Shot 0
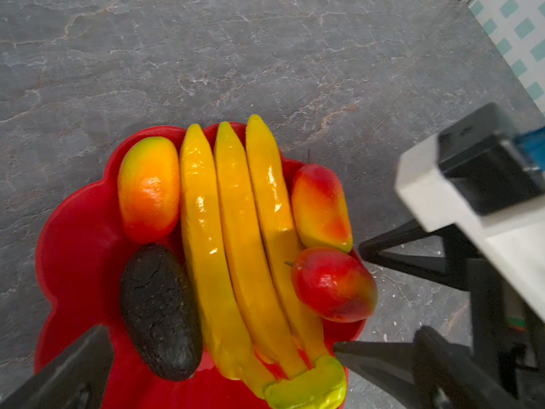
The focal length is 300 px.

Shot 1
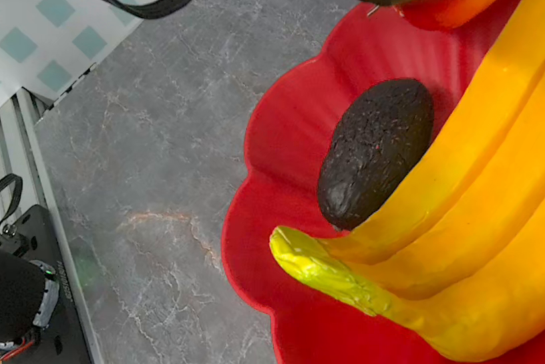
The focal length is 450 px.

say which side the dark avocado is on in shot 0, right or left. Left.
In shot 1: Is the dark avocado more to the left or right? Right.
